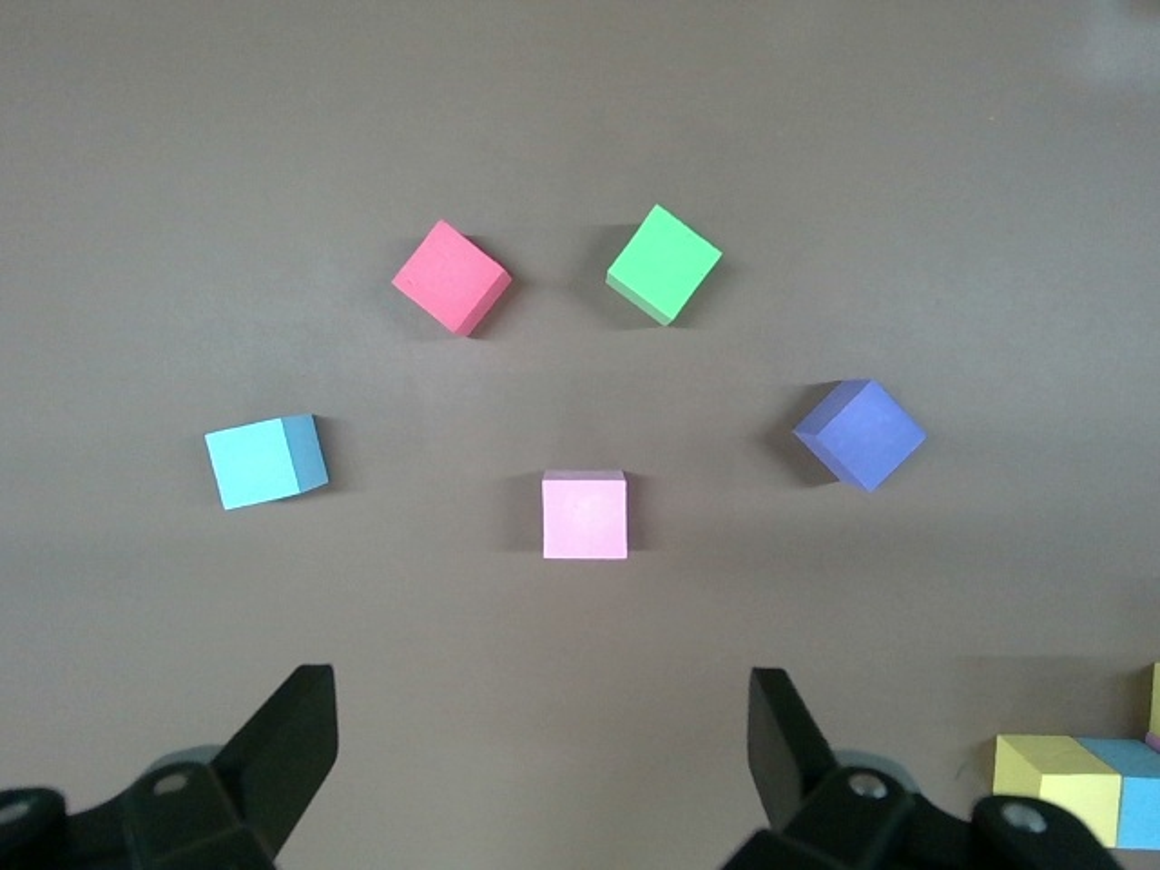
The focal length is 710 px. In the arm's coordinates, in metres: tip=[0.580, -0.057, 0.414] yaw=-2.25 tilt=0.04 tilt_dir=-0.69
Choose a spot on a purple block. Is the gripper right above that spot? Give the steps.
Purple block: at (860, 430)
Going straight down, the gripper lands at: (573, 501)
Gap right in the picture ≈ 0.214 m
Gap up in the picture ≈ 0.049 m
Picture right, in the arm's axes = (cos(yaw), sin(yaw)) = (cos(-2.25), sin(-2.25)) = (-0.628, -0.778)
Picture up, in the arm's axes = (-sin(yaw), cos(yaw)) = (0.778, -0.628)
Move = gap right * picture right + gap up * picture up = 0.214 * (-0.628, -0.778) + 0.049 * (0.778, -0.628) = (-0.096, -0.197) m
Target = tip + move = (0.580, -0.057) + (-0.096, -0.197) = (0.484, -0.254) m
Length of the move = sqrt((-0.096)^2 + (-0.197)^2) = 0.219 m
Lined up (within 0.02 m)? 0.219 >= 0.02, so no
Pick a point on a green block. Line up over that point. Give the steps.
Green block: at (666, 261)
Going straight down, the gripper lands at: (573, 501)
Gap right in the picture ≈ 0.070 m
Gap up in the picture ≈ 0.174 m
Picture right, in the arm's axes = (cos(yaw), sin(yaw)) = (cos(-2.25), sin(-2.25)) = (-0.628, -0.778)
Picture up, in the arm's axes = (-sin(yaw), cos(yaw)) = (0.778, -0.628)
Move = gap right * picture right + gap up * picture up = 0.070 * (-0.628, -0.778) + 0.174 * (0.778, -0.628) = (0.091, -0.164) m
Target = tip + move = (0.580, -0.057) + (0.091, -0.164) = (0.671, -0.221) m
Length of the move = sqrt(0.091^2 + (-0.164)^2) = 0.188 m
Lined up to begin with (within 0.02 m)? 0.188 >= 0.02, so no
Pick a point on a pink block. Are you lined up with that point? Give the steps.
Pink block: at (448, 276)
Going straight down, the gripper lands at: (573, 501)
Gap right in the picture ≈ -0.087 m
Gap up in the picture ≈ 0.167 m
Picture right, in the arm's axes = (cos(yaw), sin(yaw)) = (cos(-2.25), sin(-2.25)) = (-0.628, -0.778)
Picture up, in the arm's axes = (-sin(yaw), cos(yaw)) = (0.778, -0.628)
Move = gap right * picture right + gap up * picture up = -0.087 * (-0.628, -0.778) + 0.167 * (0.778, -0.628) = (0.185, -0.037) m
Target = tip + move = (0.580, -0.057) + (0.185, -0.037) = (0.765, -0.094) m
Length of the move = sqrt(0.185^2 + (-0.037)^2) = 0.189 m
Lined up (within 0.02 m)? 0.189 >= 0.02, so no
